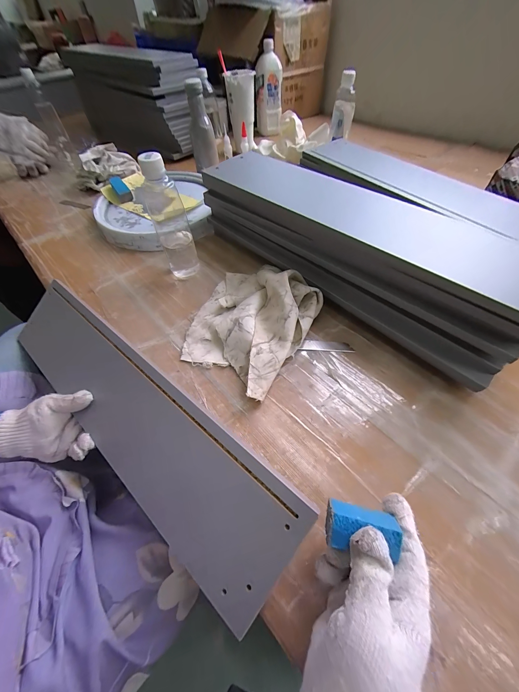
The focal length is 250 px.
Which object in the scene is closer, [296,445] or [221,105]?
[296,445]

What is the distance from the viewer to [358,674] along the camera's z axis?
144 millimetres

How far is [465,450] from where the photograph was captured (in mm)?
301

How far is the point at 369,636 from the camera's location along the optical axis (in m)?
0.151

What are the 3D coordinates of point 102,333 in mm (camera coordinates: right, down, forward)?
(-236, -20, 383)

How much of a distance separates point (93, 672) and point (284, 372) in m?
0.373

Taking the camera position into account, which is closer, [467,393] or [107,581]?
[107,581]

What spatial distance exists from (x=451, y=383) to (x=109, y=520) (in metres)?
0.501

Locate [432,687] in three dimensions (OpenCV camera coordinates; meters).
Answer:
(0.137, 0.270, 0.201)

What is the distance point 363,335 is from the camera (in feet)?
1.318

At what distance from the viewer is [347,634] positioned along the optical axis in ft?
0.506

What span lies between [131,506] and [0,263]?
38.89 inches

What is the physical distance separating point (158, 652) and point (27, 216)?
0.927m

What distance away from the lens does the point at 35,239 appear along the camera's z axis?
1.917ft

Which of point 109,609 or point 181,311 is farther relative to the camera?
point 181,311

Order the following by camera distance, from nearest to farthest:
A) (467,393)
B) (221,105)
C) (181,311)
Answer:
(467,393)
(181,311)
(221,105)

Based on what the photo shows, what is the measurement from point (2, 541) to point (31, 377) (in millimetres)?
309

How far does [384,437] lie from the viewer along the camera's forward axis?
310 millimetres

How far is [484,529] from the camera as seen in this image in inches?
10.00

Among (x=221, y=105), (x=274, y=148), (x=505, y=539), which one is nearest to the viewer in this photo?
(x=505, y=539)

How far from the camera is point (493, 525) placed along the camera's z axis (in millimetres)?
255

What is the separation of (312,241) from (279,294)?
108 mm

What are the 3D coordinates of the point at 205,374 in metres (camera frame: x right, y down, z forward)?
(-0.078, 0.041, 0.369)
